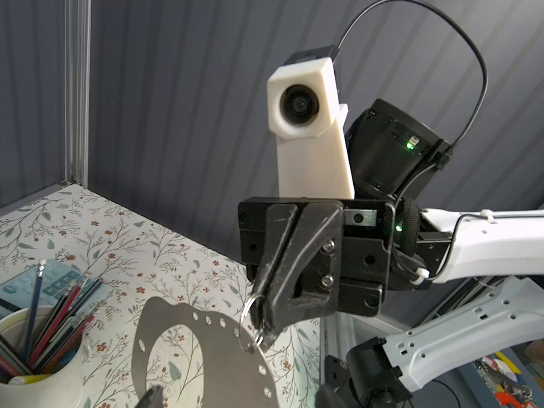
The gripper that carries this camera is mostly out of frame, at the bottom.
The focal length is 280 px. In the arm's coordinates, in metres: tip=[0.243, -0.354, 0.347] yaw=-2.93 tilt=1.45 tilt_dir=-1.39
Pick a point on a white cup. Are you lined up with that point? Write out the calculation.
White cup: pixel (35, 402)
Going straight down, the gripper lands: below the image
Error right in the image ≈ -0.144 m
Error up in the image ≈ 0.106 m
Image right, in the arm's axes = (cos(yaw), sin(yaw)) = (cos(-2.93), sin(-2.93)) = (-0.978, -0.210)
Image up, in the arm's axes = (-sin(yaw), cos(yaw)) = (0.210, -0.978)
Move = error right × image right + error up × image up = -0.144 × (-0.978, -0.210) + 0.106 × (0.210, -0.978) = (0.163, -0.073) m
Goal = tip + move = (0.243, -0.354) + (0.163, -0.073) = (0.406, -0.427) m
Distance to move = √(0.163² + (-0.073)²) = 0.179 m
Lined up (within 0.02 m)? 0.179 ≥ 0.02, so no
